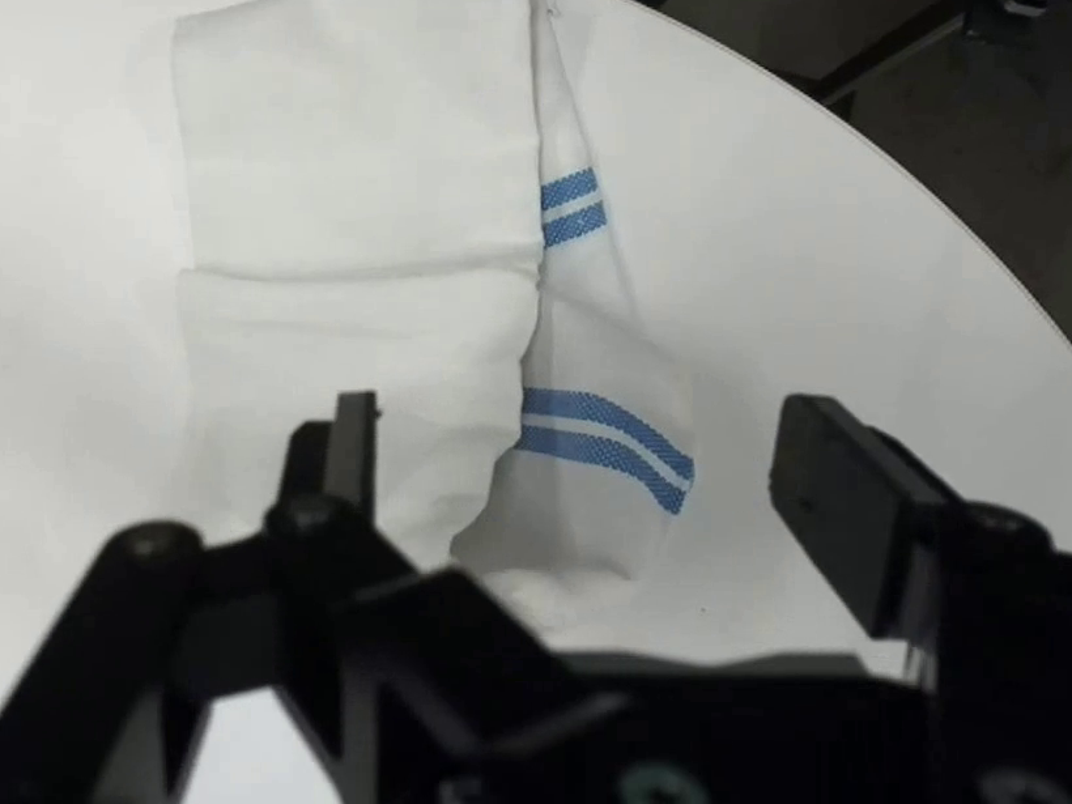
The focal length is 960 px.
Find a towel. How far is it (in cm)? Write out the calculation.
Pixel: (405, 272)
Edge pixels: (177, 301), (631, 299)
Span in pixels = √((631 - 177)² + (301 - 299)²) = 454 px
Actual span ≈ 18.5 cm
Depth = focal length · actual span / span in pixels = 960 · 18.5 / 454 = 39.1 cm
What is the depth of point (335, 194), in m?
0.392
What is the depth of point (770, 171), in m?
0.380
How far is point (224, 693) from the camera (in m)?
0.116
